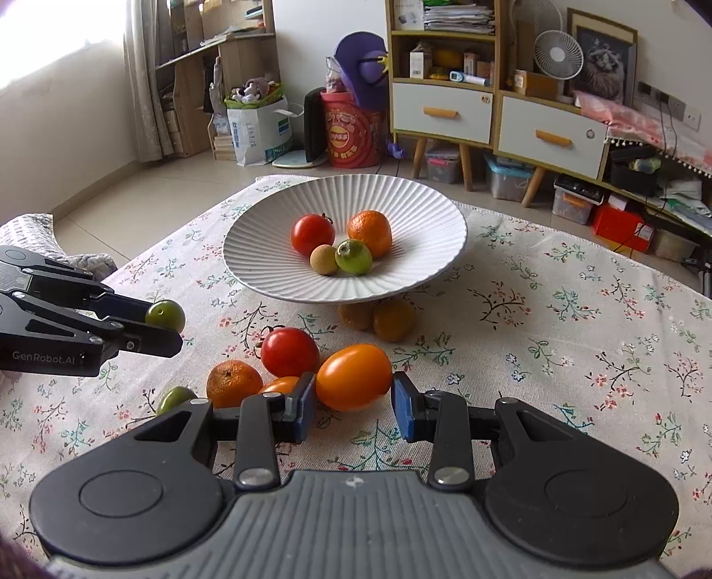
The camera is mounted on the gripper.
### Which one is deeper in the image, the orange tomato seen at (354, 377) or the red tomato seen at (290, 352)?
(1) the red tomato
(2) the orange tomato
1

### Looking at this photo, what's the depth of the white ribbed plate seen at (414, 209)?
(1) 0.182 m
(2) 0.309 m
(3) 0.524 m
2

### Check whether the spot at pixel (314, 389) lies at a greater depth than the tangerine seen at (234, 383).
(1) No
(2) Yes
1

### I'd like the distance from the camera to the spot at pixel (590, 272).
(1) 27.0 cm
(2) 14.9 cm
1

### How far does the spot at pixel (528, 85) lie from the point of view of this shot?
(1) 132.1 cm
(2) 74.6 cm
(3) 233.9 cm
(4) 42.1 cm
2

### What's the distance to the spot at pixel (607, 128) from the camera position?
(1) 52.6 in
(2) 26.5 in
2

